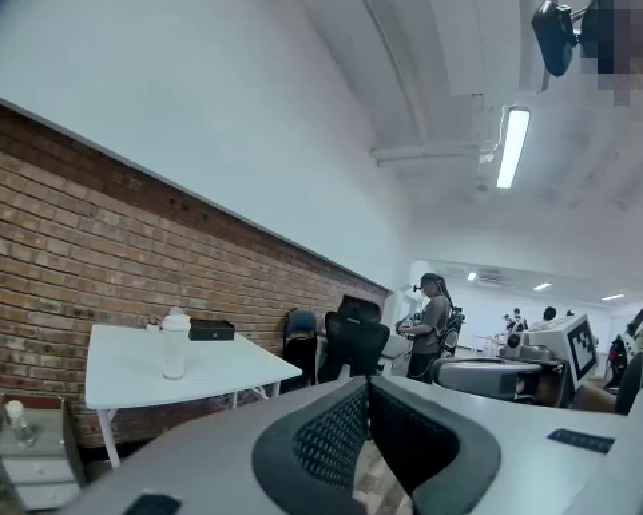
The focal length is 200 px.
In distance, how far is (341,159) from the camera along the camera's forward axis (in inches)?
68.12

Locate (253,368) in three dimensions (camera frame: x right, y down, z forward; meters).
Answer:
(-0.296, 0.447, 0.760)

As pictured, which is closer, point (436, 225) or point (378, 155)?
point (378, 155)

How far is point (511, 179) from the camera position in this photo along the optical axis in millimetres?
1646

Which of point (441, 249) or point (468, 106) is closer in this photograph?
point (468, 106)

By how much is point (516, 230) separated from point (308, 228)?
328.8 cm

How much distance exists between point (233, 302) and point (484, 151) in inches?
96.11

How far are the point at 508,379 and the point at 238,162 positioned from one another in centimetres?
124.4

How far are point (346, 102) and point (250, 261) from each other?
65.39 inches

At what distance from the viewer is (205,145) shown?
0.871m

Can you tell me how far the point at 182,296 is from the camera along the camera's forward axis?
0.974 m

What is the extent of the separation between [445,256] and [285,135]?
9.677 ft

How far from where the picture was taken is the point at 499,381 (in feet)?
0.310

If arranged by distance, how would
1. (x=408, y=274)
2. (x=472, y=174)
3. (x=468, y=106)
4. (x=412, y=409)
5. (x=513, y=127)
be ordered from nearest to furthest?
(x=412, y=409), (x=513, y=127), (x=468, y=106), (x=472, y=174), (x=408, y=274)

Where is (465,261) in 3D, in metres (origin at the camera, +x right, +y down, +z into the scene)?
(2.308, 0.019, 2.733)

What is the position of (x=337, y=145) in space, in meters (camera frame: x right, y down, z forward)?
(0.110, -0.976, 1.660)

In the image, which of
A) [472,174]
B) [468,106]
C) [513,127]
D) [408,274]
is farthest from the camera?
[408,274]

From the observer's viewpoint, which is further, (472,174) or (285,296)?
(472,174)

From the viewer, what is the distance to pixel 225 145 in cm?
95.0

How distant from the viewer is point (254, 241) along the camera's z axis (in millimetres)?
1312

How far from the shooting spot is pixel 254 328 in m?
1.329

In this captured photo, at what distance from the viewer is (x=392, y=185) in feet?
8.847

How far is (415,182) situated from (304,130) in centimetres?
217.2
